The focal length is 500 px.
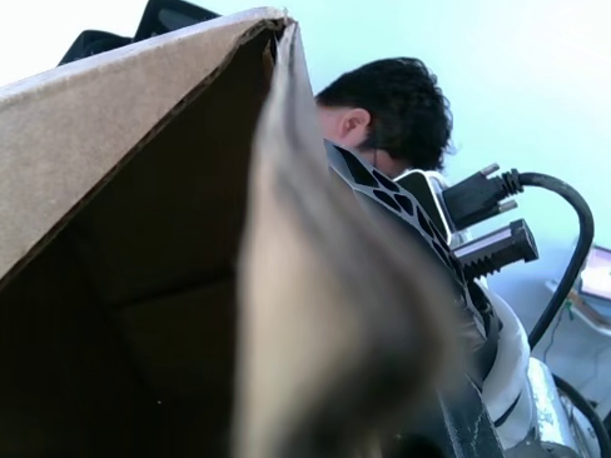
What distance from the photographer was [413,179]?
23.4cm

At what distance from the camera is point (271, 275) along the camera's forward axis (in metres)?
0.09

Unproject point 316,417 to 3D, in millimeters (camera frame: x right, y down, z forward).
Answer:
(2, 32, 82)

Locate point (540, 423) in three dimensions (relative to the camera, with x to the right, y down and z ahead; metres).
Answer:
(0.113, 0.094, 0.237)

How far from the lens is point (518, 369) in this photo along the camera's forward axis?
215 millimetres

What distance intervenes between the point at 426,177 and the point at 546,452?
0.15m

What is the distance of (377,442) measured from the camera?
8.1 cm

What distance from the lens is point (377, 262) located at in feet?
0.28

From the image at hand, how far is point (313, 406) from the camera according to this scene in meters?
0.08

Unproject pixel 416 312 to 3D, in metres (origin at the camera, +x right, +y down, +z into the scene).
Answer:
(0.018, 0.014, 0.081)

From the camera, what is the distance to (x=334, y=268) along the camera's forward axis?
85 mm

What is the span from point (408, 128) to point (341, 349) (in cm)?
86.7

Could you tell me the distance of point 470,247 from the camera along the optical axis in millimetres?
205

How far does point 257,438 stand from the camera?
86mm

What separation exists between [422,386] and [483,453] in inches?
0.58

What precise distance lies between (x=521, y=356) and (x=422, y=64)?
79.3 centimetres

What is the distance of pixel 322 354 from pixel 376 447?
0.058 ft
